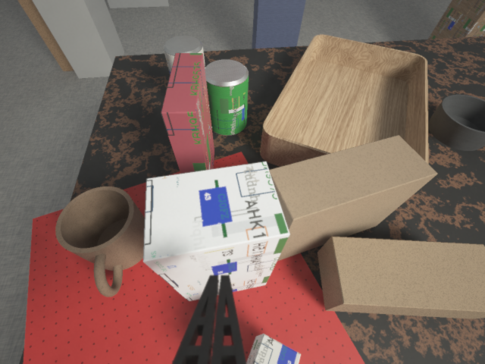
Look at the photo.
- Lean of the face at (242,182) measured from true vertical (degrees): 90°
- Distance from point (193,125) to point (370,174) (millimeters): 182 mm
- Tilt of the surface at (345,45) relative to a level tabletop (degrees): 90°
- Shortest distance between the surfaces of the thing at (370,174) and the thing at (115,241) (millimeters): 149 mm
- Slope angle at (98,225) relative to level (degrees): 88°
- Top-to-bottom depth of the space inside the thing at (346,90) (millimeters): 58 mm
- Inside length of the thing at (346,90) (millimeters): 361 mm
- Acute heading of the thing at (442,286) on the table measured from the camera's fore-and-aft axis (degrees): 89°
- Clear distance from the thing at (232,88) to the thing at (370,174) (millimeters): 182 mm
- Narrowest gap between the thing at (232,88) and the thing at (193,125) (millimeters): 38 mm
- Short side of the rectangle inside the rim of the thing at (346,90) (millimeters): 235 mm
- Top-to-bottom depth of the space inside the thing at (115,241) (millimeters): 75 mm
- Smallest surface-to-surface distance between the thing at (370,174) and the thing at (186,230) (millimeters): 13 mm
